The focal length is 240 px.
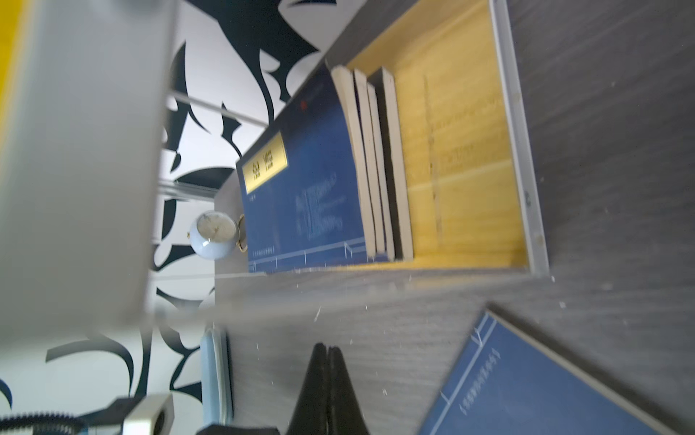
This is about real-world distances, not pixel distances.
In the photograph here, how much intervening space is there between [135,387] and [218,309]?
0.223m

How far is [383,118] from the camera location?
193mm

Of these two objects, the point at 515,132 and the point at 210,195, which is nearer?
the point at 515,132

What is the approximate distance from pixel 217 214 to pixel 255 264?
0.262 meters

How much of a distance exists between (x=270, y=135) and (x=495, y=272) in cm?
22.6

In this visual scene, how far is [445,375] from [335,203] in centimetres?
15.2

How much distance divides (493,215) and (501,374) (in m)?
0.097

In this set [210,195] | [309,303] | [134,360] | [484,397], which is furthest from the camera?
[210,195]

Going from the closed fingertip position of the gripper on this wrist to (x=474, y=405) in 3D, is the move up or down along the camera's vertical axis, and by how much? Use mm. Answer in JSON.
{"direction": "down", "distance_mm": 69}

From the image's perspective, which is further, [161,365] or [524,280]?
[161,365]

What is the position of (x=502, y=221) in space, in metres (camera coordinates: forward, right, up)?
(0.141, 0.099, -0.001)

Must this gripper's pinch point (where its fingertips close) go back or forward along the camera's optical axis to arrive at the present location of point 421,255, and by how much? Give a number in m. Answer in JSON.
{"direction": "forward", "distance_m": 0.081}

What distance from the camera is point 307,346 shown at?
32.1 centimetres

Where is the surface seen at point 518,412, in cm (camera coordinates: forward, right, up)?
(14.9, 11.5, -11.0)

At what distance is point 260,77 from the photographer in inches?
16.69

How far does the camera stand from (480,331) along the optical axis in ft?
0.552

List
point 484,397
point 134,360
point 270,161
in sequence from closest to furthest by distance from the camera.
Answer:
point 484,397
point 270,161
point 134,360

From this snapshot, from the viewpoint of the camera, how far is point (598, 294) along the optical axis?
0.438ft

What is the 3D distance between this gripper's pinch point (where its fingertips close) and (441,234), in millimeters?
113

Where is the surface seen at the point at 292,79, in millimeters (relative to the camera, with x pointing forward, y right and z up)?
(429, -70, 232)

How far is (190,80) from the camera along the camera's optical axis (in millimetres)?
414

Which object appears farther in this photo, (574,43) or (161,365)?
(161,365)

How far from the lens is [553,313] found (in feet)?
0.483

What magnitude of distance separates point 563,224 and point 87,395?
2.636ft

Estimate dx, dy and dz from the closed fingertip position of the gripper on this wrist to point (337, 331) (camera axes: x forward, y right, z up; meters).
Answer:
(0.187, 0.008, -0.070)

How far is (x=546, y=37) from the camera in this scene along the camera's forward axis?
16.0cm

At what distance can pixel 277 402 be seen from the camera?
1.189 ft
